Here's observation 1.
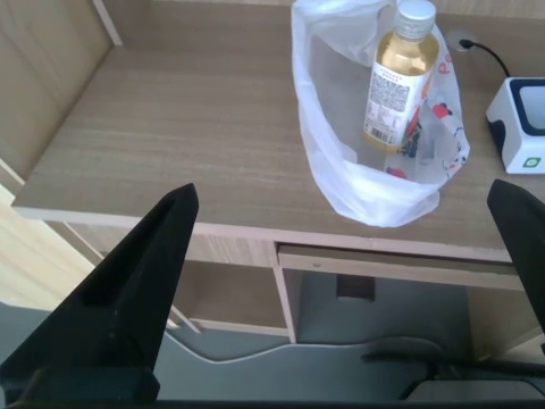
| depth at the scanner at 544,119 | 429 mm |
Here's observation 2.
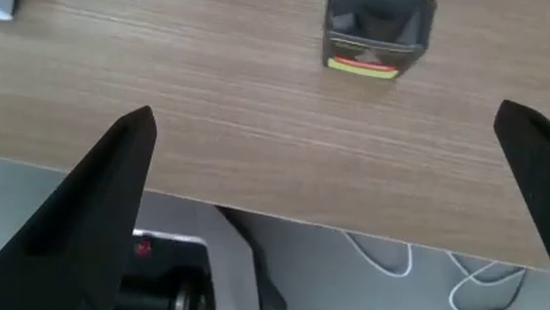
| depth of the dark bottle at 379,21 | 230 mm |
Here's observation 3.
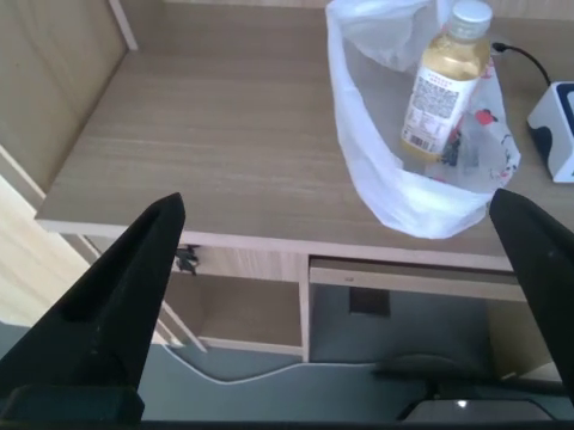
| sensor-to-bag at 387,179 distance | 381 mm |
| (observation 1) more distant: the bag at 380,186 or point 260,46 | Point 260,46 |
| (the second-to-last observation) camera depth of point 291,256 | 1090 mm |
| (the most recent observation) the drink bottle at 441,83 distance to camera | 411 mm |
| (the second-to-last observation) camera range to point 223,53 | 363 mm |
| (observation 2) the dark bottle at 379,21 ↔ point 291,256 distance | 918 mm |
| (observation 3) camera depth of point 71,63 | 530 mm |
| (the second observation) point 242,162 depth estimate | 360 mm |
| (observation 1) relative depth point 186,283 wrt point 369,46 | 426 mm |
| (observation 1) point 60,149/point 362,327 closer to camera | Point 60,149 |
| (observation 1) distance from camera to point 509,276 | 491 mm |
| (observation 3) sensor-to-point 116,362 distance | 87 mm |
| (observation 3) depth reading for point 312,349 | 1071 mm |
